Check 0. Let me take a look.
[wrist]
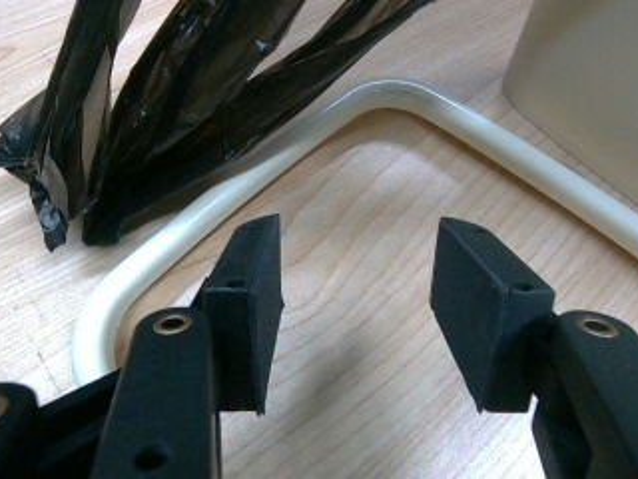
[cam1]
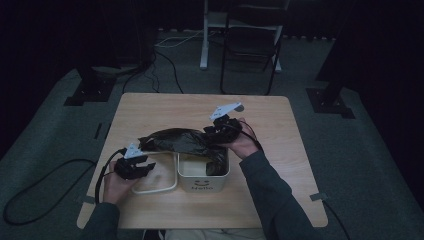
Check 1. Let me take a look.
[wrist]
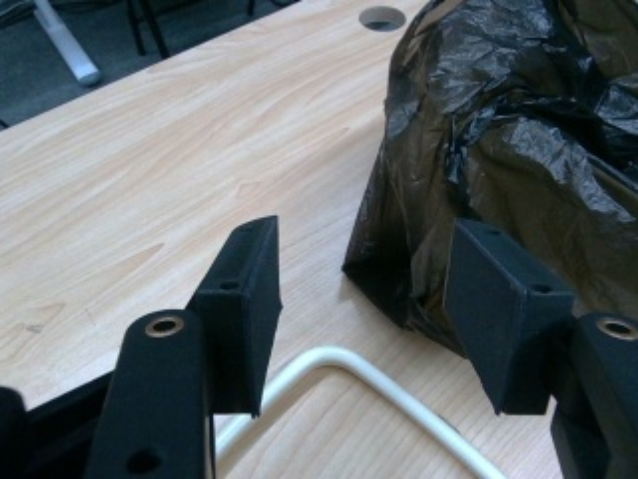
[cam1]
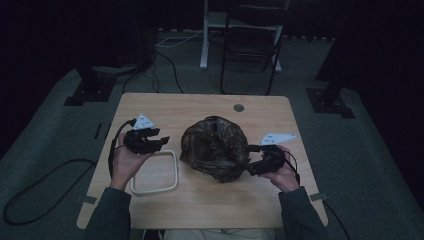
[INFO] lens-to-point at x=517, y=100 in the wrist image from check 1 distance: 0.155 m
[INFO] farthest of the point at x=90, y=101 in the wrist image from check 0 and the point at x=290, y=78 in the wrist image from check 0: The point at x=290, y=78 in the wrist image from check 0
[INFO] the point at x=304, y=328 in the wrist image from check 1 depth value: 0.269 m
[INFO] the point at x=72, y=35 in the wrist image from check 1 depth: 1.537 m
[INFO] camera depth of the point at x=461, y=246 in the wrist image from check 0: 0.092 m
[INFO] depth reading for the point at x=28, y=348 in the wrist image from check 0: 0.138 m
